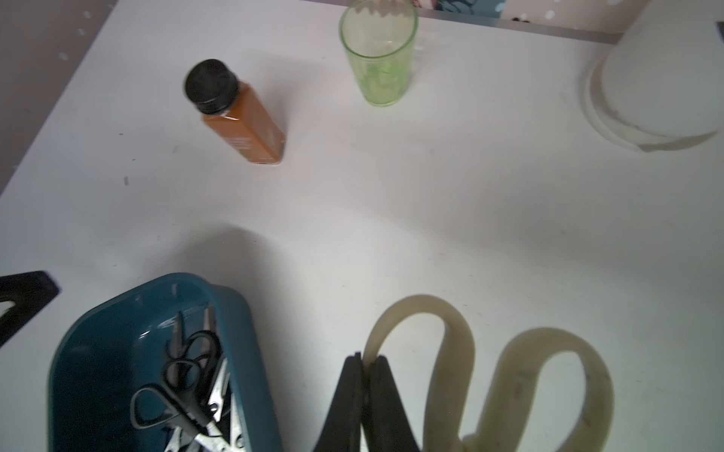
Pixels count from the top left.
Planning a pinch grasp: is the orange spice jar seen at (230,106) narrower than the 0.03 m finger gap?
no
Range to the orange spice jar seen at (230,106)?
Looks like 22.3 cm.
